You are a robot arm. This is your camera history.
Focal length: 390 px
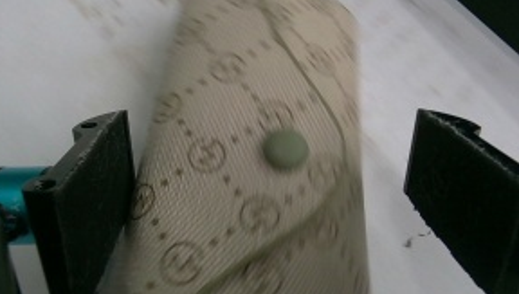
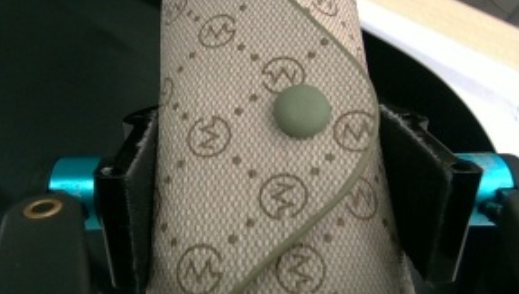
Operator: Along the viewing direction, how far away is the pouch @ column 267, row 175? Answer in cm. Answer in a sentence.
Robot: The distance from the camera to the pouch @ column 267, row 175 is 7.9 cm.
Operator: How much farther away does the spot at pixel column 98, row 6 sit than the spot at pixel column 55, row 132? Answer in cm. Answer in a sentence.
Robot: Depth-wise, the spot at pixel column 98, row 6 exceeds the spot at pixel column 55, row 132 by 4.4 cm.
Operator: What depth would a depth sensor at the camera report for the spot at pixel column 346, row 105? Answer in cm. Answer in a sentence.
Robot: From the lens, the spot at pixel column 346, row 105 is about 8.4 cm away.
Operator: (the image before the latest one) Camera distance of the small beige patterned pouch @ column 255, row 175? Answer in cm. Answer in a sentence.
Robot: The depth of the small beige patterned pouch @ column 255, row 175 is 9.3 cm.
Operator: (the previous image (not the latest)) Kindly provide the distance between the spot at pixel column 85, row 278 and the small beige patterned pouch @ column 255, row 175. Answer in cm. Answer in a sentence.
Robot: The distance separating the spot at pixel column 85, row 278 and the small beige patterned pouch @ column 255, row 175 is roughly 4.2 cm.
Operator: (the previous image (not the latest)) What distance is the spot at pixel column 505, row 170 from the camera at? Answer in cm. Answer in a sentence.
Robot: The spot at pixel column 505, row 170 is at a depth of 8.1 cm.
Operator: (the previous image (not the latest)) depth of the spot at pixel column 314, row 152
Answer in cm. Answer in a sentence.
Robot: The distance between the lens and the spot at pixel column 314, row 152 is 9.8 cm.
